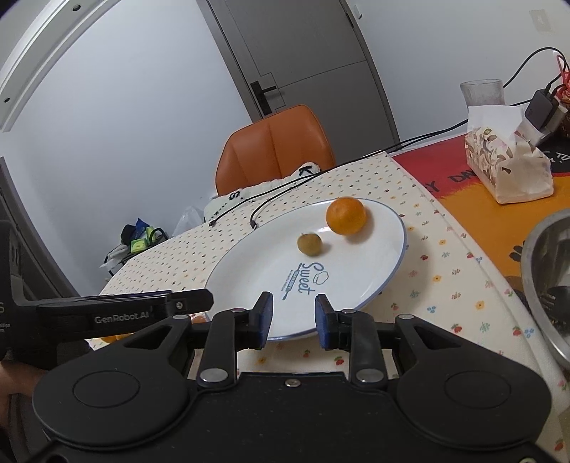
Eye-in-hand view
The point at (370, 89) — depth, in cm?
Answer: 151 centimeters
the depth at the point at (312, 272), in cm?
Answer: 28 centimeters
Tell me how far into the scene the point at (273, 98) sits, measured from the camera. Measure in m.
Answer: 1.55 meters
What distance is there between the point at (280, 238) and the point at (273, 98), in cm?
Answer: 150 centimeters
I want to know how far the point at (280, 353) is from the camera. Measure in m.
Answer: 0.21 meters
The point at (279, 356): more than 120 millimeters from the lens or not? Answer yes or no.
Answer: yes
